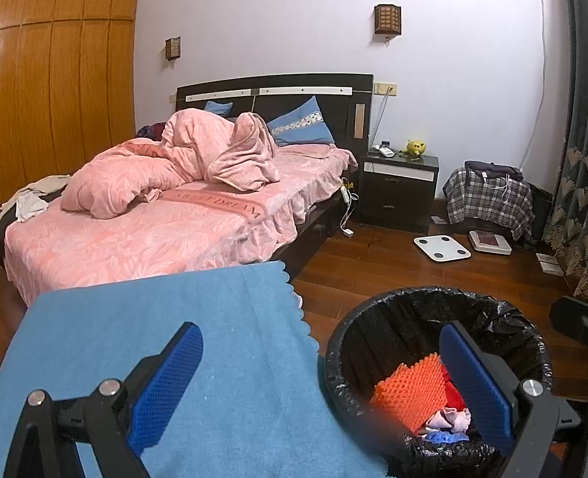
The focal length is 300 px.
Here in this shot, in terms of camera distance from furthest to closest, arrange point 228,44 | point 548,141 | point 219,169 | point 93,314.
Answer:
point 228,44 → point 548,141 → point 219,169 → point 93,314

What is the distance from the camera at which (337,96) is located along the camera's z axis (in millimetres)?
2032

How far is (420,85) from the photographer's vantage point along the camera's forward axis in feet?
5.889

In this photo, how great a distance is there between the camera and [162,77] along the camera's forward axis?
8.919 feet

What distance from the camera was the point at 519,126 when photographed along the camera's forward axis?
156.1 cm

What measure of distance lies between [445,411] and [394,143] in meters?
2.002

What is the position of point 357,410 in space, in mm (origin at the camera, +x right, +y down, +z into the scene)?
(68, 191, 291)

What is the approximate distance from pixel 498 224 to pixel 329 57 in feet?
5.675

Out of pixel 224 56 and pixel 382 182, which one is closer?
pixel 382 182

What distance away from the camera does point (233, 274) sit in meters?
0.587

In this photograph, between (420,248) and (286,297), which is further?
(420,248)

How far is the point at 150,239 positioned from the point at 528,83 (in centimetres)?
238.5

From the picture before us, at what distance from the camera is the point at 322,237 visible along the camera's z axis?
5.590 feet

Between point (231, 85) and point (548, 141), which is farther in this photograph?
point (231, 85)

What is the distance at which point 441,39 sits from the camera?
1.585m

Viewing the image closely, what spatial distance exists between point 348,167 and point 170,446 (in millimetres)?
1916

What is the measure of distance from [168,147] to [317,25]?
1552 mm

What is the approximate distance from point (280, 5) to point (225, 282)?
2440 mm

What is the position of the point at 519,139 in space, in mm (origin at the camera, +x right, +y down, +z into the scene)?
(1568, -720, 1593)

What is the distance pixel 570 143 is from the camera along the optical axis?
1189 millimetres

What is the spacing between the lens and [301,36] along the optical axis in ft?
6.540

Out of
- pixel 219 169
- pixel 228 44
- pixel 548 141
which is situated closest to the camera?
pixel 219 169

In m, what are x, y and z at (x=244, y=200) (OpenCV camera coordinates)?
(-0.192, -0.147, 1.145)
